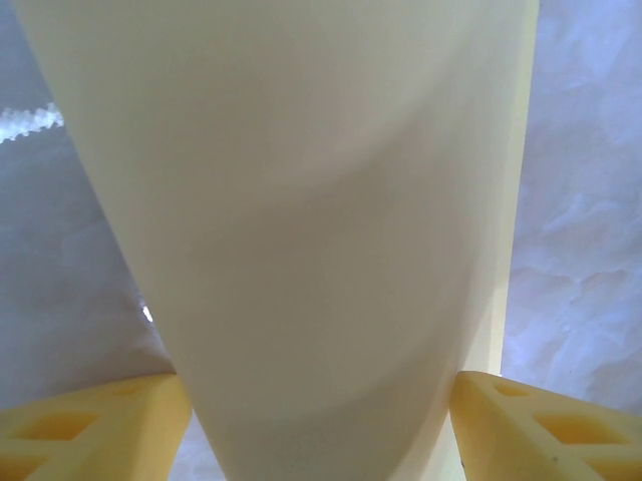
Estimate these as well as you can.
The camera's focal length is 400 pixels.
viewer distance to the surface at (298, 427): 9.5 cm
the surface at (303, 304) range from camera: 8.1 cm
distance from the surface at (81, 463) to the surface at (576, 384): 16.1 cm
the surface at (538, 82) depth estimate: 8.3 cm
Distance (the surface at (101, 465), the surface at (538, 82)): 10.8 cm
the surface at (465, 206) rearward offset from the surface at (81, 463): 3.2 cm
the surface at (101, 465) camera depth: 6.1 cm
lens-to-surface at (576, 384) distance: 14.6 cm
